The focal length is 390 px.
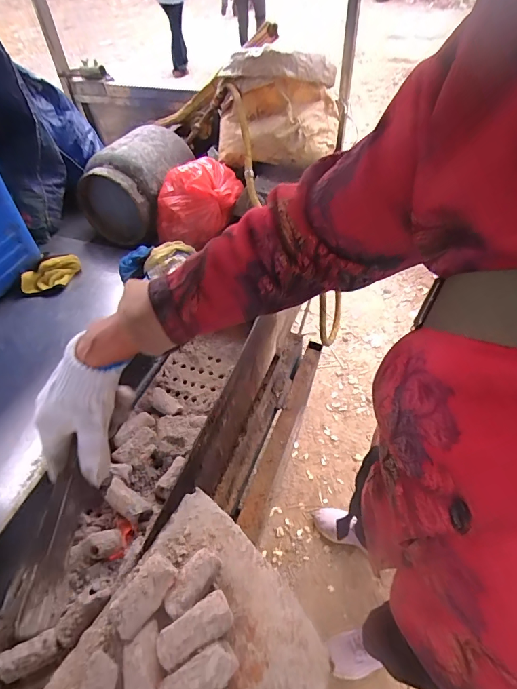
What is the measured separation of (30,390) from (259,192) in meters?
0.65

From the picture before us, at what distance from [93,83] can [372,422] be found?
59.10 inches

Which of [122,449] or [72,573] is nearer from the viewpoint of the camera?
[72,573]

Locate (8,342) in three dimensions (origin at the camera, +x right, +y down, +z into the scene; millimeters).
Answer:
(-493, -5, 765)

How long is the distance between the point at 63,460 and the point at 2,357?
1.501ft

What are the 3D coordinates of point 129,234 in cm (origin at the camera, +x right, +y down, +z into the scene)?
(-33.5, -28.4, 100.6)

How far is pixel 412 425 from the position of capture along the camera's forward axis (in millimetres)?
255

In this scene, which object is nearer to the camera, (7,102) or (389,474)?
(389,474)

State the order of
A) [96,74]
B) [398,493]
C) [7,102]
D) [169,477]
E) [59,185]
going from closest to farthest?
[398,493] → [169,477] → [7,102] → [59,185] → [96,74]

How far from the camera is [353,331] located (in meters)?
1.72

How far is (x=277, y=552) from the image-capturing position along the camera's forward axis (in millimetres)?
1190

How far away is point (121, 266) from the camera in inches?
34.98

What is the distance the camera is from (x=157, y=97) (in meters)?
1.22

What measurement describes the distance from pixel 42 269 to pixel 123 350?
673 millimetres

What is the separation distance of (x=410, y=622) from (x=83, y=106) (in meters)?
1.62

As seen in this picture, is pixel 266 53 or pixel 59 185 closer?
pixel 266 53

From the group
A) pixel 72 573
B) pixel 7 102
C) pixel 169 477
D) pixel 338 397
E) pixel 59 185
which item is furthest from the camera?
pixel 338 397

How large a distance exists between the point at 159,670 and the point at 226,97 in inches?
45.09

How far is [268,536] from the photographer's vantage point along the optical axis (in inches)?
48.07

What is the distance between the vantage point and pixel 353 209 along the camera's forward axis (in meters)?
0.27

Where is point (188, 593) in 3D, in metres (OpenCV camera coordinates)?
(-0.085, 0.303, 0.472)

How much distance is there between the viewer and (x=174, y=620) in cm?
44.7

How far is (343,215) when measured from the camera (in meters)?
0.28
